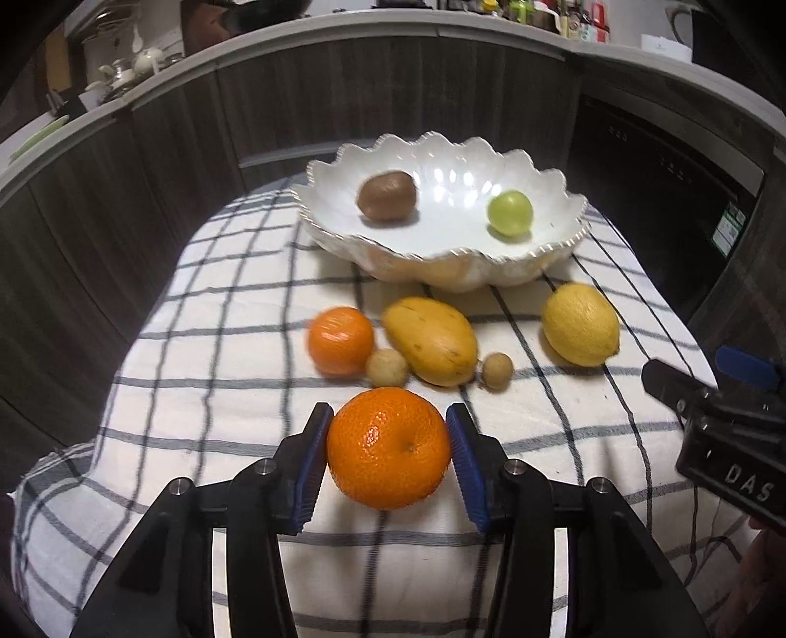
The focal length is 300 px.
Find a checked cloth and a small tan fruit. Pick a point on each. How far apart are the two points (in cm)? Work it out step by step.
Checked cloth: pixel (216, 377), depth ≈ 19.8 cm
Small tan fruit: pixel (386, 366), depth ≈ 17.9 cm
Offset across the image ≈ 12.8 cm
Depth offset = 19.8 − 17.9 = 1.9 cm
Distance = √(offset across the image² + depth offset²) = √(12.8² + 1.9²) = 12.9 cm
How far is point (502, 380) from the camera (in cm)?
17.9
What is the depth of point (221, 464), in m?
0.16
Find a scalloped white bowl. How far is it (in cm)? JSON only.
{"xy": [448, 198], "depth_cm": 34.2}
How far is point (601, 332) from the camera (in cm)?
16.0
